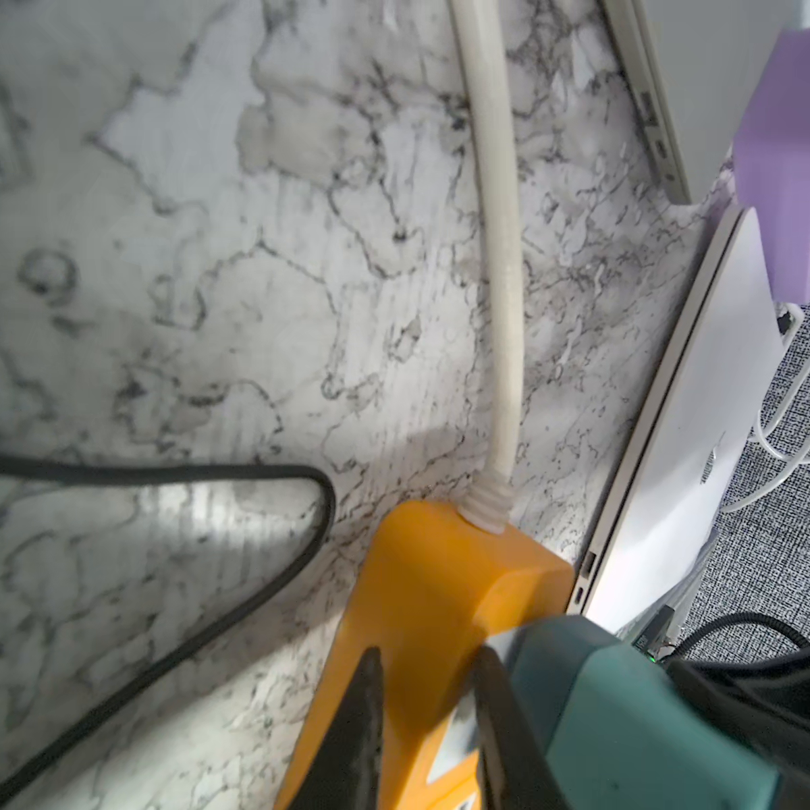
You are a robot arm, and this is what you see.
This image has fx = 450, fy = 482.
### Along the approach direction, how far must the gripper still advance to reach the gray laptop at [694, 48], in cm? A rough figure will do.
I'd say 8 centimetres.

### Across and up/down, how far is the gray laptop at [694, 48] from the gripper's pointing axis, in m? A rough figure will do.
Go 0.07 metres right and 0.11 metres up.

